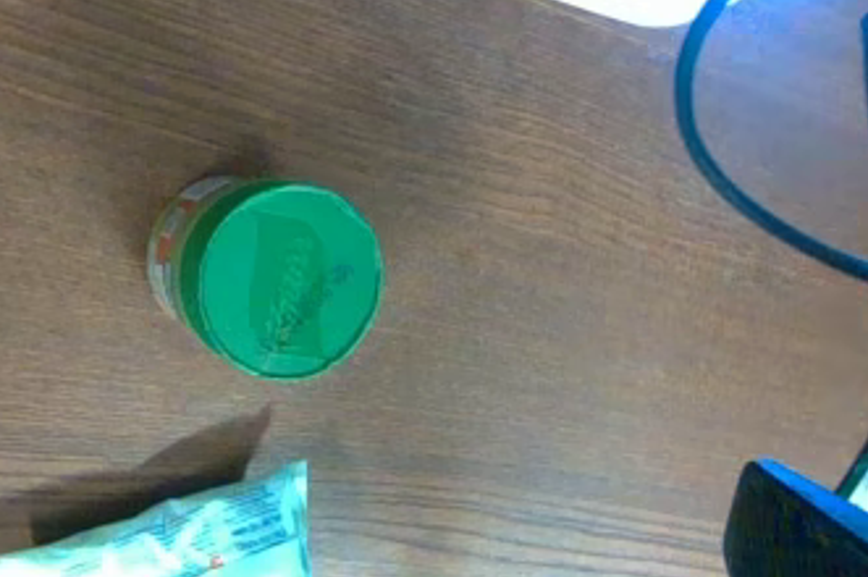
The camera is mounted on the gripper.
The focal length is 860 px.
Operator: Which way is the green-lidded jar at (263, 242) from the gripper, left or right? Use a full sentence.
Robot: In this image, the green-lidded jar at (263, 242) sits on the gripper's left.
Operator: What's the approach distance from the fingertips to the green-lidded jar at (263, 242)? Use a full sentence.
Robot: The fingertips would draw even with the green-lidded jar at (263, 242) after a forward move of 17.3 centimetres.
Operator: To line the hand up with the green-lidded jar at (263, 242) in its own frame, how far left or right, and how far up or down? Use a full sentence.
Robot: The alignment correction needed for the green-lidded jar at (263, 242) in the tool frame is 1.6 centimetres left and 5.8 centimetres down.
